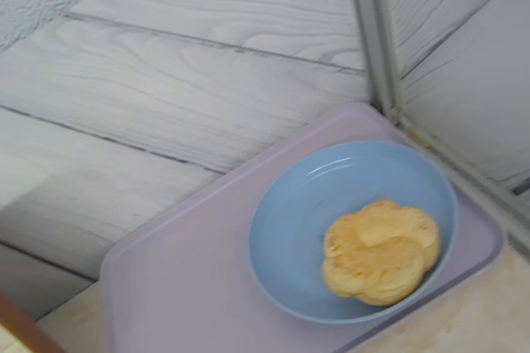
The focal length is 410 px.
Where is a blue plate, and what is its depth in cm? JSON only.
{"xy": [292, 217], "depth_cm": 42.7}
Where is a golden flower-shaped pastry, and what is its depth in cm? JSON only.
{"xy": [380, 250], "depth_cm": 33.6}
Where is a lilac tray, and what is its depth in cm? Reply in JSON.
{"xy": [192, 336], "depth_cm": 39.4}
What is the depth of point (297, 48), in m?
0.442
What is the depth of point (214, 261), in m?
0.439
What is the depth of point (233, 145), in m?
0.482
